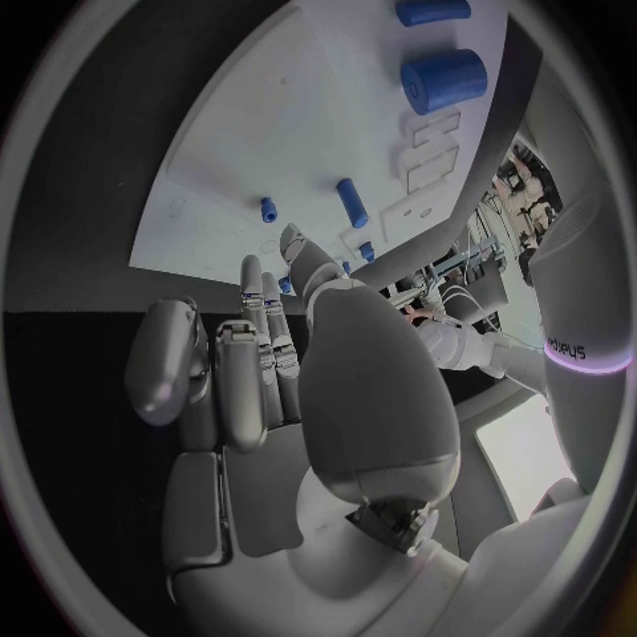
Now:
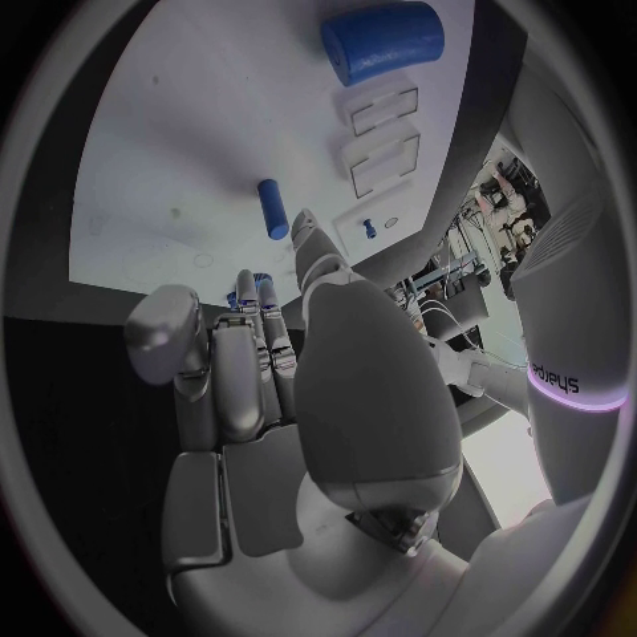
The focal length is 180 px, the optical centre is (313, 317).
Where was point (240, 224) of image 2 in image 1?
[310, 214]
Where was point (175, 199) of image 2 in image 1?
[264, 188]
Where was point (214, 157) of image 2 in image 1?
[306, 155]
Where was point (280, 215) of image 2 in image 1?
[360, 208]
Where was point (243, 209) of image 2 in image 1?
[317, 200]
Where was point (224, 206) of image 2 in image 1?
[303, 197]
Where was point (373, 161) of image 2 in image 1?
[423, 166]
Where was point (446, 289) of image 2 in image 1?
[466, 275]
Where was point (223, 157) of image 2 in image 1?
[313, 156]
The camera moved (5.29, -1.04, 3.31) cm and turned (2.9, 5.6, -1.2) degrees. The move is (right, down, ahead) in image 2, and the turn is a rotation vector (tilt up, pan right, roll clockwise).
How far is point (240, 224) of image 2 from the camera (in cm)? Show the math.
Match in image 1: (310, 214)
Lens distortion: too large to triangulate
Depth: about 16.3 cm
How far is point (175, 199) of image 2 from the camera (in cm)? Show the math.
Match in image 1: (264, 188)
Lens distortion: too large to triangulate
Depth: about 10.4 cm
